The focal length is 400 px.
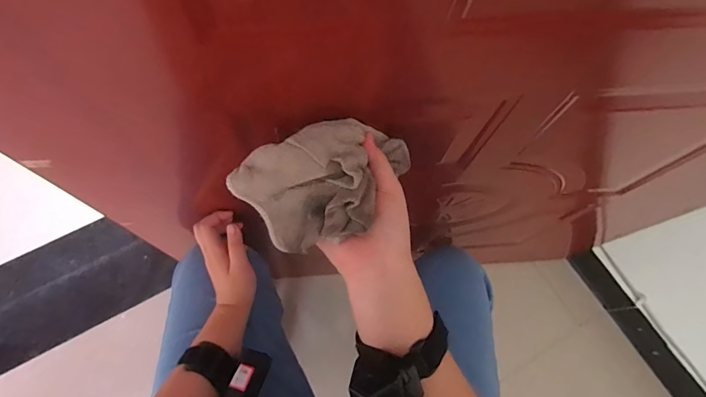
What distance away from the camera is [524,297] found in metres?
1.198

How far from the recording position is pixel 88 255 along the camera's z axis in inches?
41.38

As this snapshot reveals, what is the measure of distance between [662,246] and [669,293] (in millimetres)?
106

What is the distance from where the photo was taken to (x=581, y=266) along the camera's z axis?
1.116 m

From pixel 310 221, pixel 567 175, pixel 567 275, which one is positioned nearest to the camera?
pixel 310 221

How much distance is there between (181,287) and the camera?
569mm

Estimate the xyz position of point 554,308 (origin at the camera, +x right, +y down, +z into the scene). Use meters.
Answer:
(0.550, 0.300, 1.162)

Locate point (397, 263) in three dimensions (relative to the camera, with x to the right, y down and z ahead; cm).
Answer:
(3.3, 4.9, 31.4)

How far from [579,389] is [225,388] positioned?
1041mm

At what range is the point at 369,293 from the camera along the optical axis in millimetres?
309

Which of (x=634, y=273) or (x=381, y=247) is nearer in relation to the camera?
(x=381, y=247)

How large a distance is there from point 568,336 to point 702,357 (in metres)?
0.267

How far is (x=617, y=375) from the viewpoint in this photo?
109.1cm

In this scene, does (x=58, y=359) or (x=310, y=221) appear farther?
(x=58, y=359)

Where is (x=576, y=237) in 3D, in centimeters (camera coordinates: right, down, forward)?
(58.8, 10.1, 111.2)

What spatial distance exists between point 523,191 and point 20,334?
1213 mm

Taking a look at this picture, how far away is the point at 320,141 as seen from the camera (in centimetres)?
30.3

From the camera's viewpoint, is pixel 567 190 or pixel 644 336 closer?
pixel 567 190

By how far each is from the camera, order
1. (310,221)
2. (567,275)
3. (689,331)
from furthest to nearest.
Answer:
(567,275)
(689,331)
(310,221)

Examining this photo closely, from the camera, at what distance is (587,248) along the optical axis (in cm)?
109.6

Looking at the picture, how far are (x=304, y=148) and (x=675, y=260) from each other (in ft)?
3.316

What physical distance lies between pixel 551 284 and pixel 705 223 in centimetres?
37.8

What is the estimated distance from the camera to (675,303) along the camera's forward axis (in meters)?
0.964
